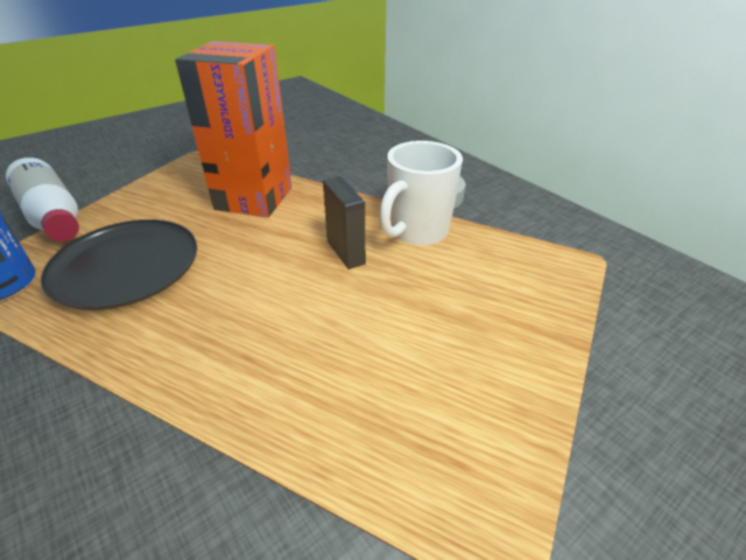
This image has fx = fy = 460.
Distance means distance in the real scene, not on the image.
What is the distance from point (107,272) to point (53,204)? 10 cm
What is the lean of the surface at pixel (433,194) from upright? 2 degrees
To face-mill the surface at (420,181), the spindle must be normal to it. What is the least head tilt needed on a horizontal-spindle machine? 1 degree
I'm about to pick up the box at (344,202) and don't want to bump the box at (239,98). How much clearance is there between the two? 8 cm
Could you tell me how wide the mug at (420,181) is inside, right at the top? 6 cm
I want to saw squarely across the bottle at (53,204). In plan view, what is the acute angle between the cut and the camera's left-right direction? 41 degrees
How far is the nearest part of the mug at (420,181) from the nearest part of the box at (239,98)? 13 cm
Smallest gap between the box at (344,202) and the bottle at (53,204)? 25 cm
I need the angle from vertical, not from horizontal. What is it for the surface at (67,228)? 0 degrees
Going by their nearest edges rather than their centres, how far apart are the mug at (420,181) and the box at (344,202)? 2 cm
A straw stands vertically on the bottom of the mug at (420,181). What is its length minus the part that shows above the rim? 8 cm
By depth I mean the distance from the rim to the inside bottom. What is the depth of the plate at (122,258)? 1 cm
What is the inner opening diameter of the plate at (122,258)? 13 cm
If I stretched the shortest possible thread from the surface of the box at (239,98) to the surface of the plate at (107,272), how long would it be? 5 cm
